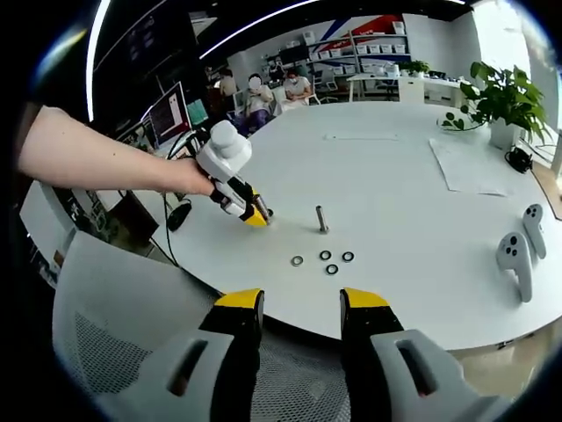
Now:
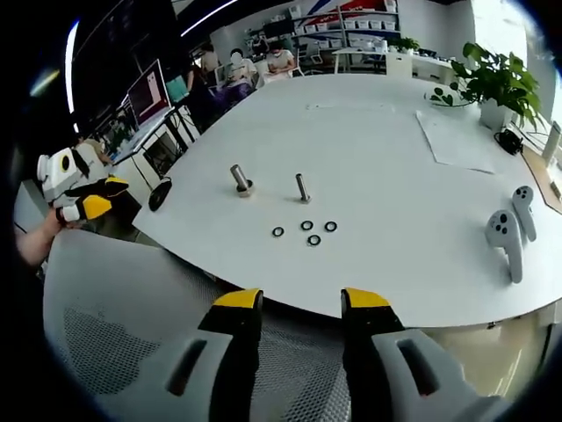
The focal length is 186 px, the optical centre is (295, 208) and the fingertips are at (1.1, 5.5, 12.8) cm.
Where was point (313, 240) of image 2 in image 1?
[331, 269]
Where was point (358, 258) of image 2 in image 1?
[373, 285]
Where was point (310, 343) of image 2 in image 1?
[317, 365]
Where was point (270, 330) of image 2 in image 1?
[278, 352]
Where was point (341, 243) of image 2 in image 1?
[357, 271]
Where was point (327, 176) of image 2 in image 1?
[345, 207]
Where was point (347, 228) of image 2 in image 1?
[363, 257]
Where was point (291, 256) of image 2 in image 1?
[310, 284]
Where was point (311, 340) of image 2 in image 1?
[318, 363]
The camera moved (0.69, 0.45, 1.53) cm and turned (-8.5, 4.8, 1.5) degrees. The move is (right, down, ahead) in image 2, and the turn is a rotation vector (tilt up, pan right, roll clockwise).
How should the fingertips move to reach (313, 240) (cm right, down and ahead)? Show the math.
Same point in image 1: (331, 269)
Lens distortion: small
Corrected for the turn = (331, 269) rotated by (8.5, -4.8, -1.5) degrees = (315, 238)
Shift in x = 315 − 313 = 2 px, too small to triangulate
Depth by eye ≈ 27.3 cm
Right of the camera = (x − centre x) × depth / focal length = (313 − 295) × 27.3 / 186 = 2.6 cm
Down from the camera = (y − centre y) × depth / focal length = (240 − 208) × 27.3 / 186 = 4.7 cm
Offset = (right, down, depth) − fingertips = (2.6, 4.7, 27.3) − (1.1, 5.5, 12.8) = (1.5, -0.8, 14.5) cm
Between the fingers? no
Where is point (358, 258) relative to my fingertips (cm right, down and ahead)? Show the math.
Same point in image 1: (373, 285)
Lens distortion: too large to triangulate
Depth by eye ≈ 23.9 cm
Right of the camera ≈ 8.8 cm
Down from the camera ≈ 6.8 cm
Offset = (right, down, depth) − fingertips = (8.8, 6.8, 23.9) − (1.1, 5.5, 12.8) = (7.7, 1.3, 11.1) cm
Between the fingers? no
